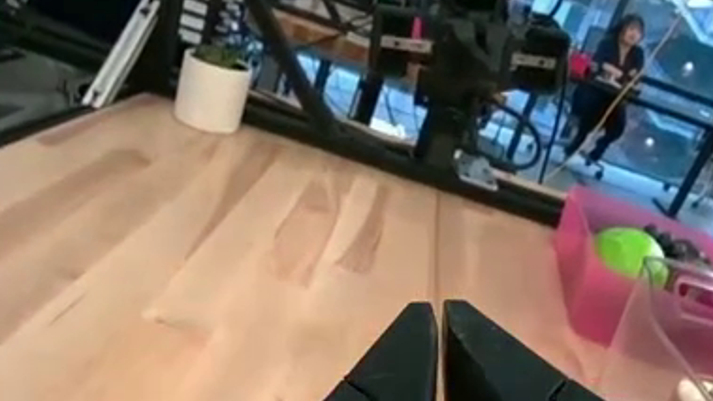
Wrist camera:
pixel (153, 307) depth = 38 centimeters
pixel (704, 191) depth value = 464 centimeters
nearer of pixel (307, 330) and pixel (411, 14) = Pixel (307, 330)
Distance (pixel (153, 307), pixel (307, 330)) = 10 centimeters
